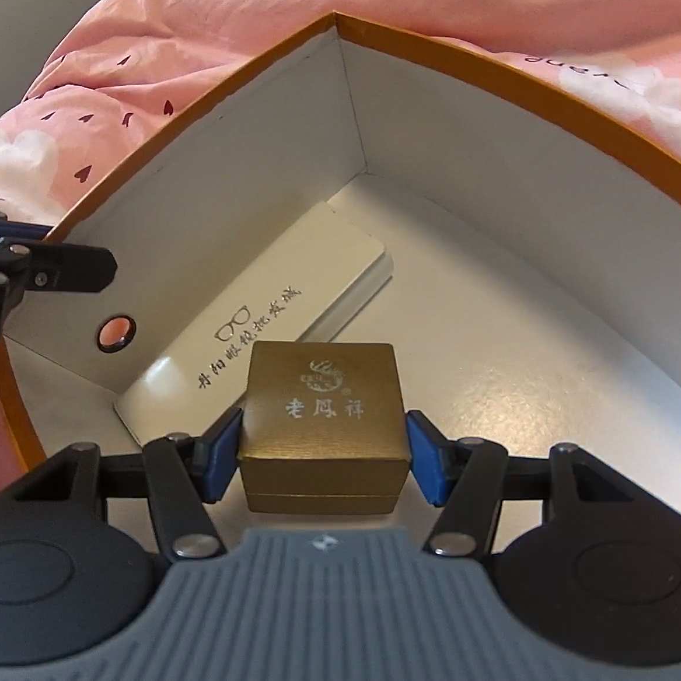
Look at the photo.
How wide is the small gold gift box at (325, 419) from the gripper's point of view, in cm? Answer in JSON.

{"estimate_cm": 5.1}

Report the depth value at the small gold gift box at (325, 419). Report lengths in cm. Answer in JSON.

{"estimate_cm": 13.5}

